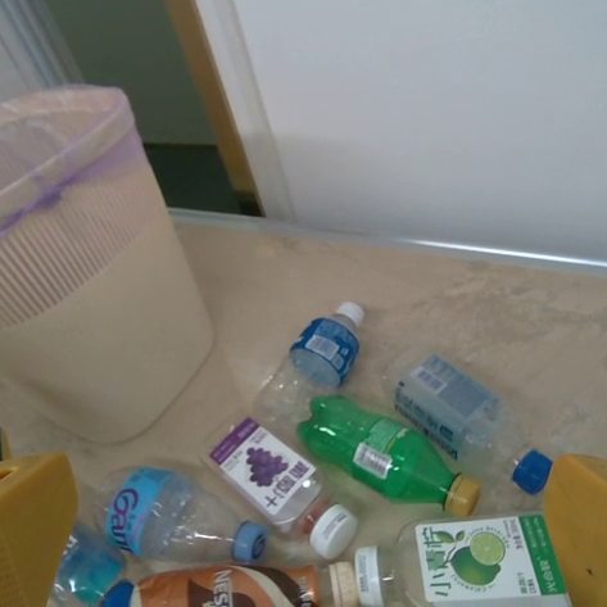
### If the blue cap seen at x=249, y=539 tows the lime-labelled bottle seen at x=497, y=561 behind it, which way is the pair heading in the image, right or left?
left

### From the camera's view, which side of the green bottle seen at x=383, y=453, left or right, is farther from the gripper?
right

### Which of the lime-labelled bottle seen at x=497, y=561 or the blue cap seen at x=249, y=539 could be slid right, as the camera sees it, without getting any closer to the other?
the lime-labelled bottle

